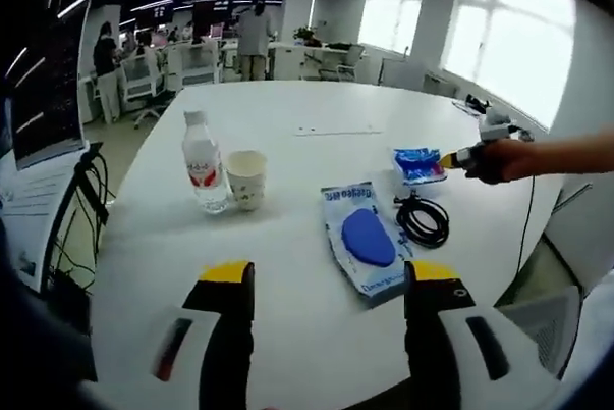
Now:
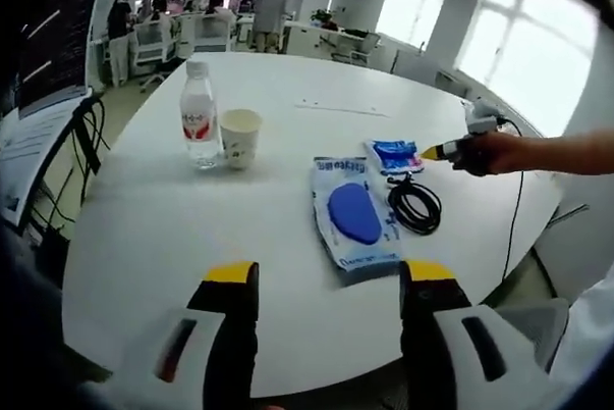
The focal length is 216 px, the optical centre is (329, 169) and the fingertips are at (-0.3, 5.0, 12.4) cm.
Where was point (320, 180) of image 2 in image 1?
[330, 210]
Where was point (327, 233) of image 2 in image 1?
[345, 262]
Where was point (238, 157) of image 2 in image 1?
[248, 199]
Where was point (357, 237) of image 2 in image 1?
[374, 261]
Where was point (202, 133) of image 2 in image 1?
[209, 180]
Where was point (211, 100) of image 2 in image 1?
[213, 146]
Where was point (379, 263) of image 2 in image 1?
[398, 284]
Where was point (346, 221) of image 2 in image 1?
[362, 248]
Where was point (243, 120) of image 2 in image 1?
[248, 164]
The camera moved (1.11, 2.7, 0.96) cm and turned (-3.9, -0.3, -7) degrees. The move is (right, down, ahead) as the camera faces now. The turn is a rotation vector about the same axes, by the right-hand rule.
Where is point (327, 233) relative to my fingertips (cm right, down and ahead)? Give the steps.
In image 1: (345, 262)
Lens distortion: too large to triangulate
Depth by eye ≈ 27.8 cm
Right of the camera ≈ -0.3 cm
Down from the camera ≈ 8.5 cm
Offset = (right, down, depth) - fingertips = (-0.3, 8.5, 27.8) - (-0.3, 5.0, 12.4) = (0.0, 3.5, 15.4) cm
Would closing now pinch that exact spot? no
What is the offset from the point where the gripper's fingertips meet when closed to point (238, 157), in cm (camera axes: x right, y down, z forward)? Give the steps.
In image 1: (248, 199)
Lens distortion: too large to triangulate
Depth by eye ≈ 31.1 cm
Right of the camera ≈ -14.0 cm
Down from the camera ≈ -1.8 cm
Offset = (right, down, depth) - fingertips = (-14.0, -1.8, 31.1) - (-0.3, 5.0, 12.4) = (-13.7, -6.8, 18.7) cm
Would closing now pinch that exact spot? no
